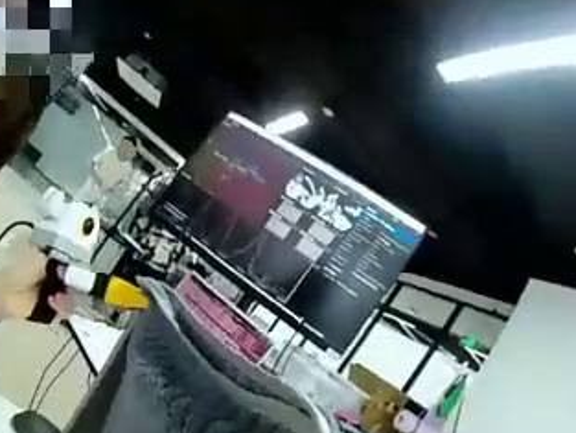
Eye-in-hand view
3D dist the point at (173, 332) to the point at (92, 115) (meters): 6.014
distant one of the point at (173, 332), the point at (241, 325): point at (241, 325)
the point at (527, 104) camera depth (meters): 1.768
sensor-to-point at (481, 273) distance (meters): 3.281
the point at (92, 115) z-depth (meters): 5.213
